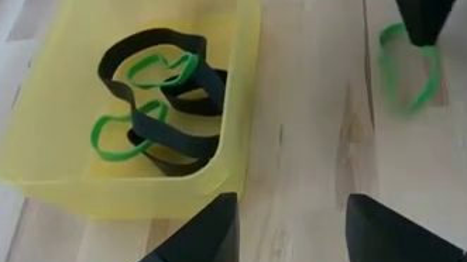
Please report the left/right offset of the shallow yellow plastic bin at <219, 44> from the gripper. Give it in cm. About 3.5 centimetres left.
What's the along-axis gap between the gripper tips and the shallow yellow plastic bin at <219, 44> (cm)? That'd be 24.0 centimetres.
